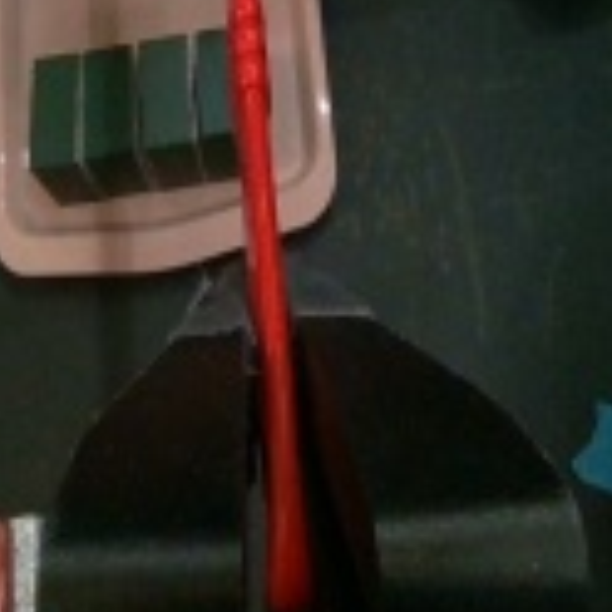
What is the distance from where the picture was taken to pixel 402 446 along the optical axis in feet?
0.278

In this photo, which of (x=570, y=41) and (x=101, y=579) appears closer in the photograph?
(x=101, y=579)

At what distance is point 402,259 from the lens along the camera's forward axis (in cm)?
34.0

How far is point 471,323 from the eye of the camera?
33.4 centimetres

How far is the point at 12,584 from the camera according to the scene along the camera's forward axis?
290 millimetres

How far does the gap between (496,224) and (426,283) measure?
0.121 feet

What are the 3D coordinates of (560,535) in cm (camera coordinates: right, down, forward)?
(2.3, 1.6, 7.5)

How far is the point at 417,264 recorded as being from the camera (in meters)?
0.340

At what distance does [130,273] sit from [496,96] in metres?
0.176

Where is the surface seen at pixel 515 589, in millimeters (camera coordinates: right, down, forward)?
(19, 19, 75)

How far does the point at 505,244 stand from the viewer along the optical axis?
0.341 meters

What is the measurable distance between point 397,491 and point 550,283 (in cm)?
27.7

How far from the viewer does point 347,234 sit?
34.3 centimetres

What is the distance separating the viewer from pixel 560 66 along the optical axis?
0.360 meters

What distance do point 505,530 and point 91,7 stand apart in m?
0.343

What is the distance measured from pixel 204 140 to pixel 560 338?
0.521ft

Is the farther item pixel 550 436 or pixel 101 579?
pixel 550 436

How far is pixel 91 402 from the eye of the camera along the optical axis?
328 millimetres

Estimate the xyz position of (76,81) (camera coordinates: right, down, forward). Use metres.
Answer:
(-0.100, -0.073, 0.326)
